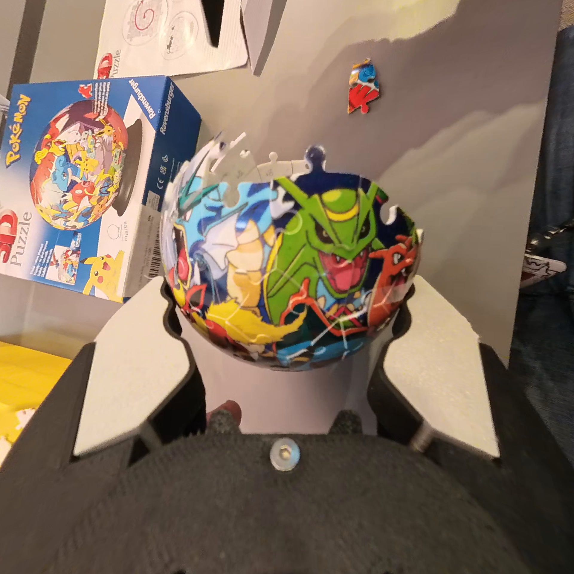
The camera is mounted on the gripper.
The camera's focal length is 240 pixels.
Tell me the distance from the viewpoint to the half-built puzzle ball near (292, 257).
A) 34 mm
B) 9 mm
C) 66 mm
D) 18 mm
C)
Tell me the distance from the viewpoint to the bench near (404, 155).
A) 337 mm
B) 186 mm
B)
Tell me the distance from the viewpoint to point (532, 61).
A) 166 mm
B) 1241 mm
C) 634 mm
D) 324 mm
A)
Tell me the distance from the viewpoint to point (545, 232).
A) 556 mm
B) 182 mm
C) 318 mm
B)
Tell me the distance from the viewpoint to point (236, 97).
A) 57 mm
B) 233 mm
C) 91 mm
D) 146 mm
B)
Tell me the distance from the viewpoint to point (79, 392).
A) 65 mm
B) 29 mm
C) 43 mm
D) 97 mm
A)
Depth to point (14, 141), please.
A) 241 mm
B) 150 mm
A)
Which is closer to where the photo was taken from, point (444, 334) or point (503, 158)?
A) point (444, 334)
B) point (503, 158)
A)
